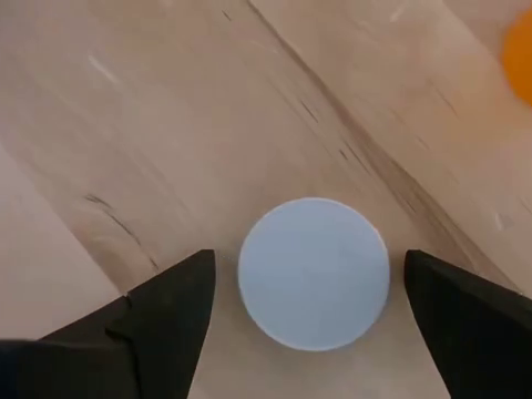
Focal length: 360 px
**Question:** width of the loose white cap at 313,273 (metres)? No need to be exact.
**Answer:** About 0.04 metres, judging by the image.

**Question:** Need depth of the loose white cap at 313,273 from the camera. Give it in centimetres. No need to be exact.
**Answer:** About 10 centimetres.

